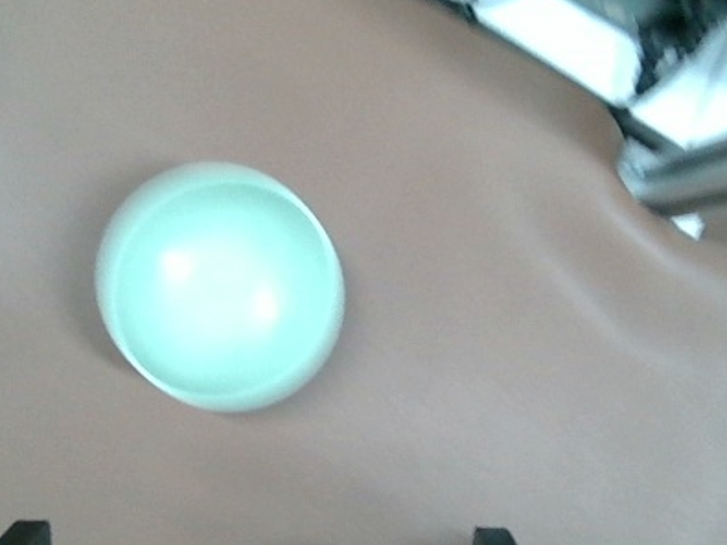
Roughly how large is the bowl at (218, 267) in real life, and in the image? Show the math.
Actual size ≈ 16.2 cm
Edges: (130, 197), (310, 376)
Size in the image = √((310 − 130)² + (376 − 197)²) = 254 px
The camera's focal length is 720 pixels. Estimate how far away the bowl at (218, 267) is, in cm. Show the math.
Distance from the camera = focal length × actual size ÷ size in the image = 720 × 16.2 ÷ 254 = 45.9 cm
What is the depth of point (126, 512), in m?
0.442
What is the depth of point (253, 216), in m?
0.441
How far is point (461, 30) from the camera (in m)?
0.503
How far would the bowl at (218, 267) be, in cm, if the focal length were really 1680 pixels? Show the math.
Distance from the camera = focal length × actual size ÷ size in the image = 1680 × 16.2 ÷ 254 = 107.1 cm
